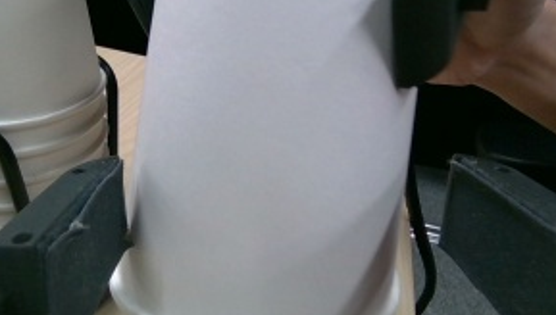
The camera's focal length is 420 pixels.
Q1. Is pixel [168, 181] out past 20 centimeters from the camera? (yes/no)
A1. No

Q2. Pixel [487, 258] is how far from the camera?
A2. Roughly 8.6 centimeters

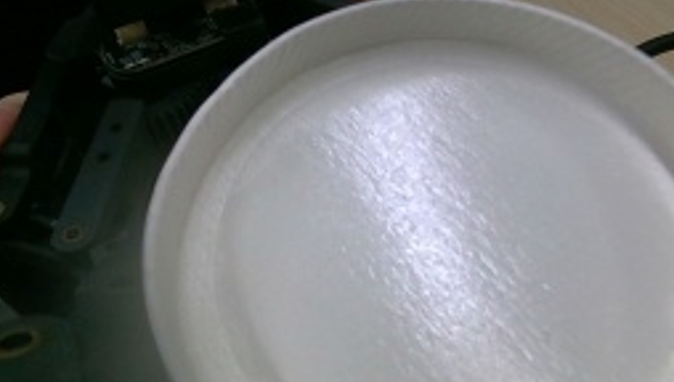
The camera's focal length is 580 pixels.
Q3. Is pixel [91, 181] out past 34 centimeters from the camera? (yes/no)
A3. No

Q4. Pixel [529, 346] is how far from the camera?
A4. Roughly 6.6 centimeters

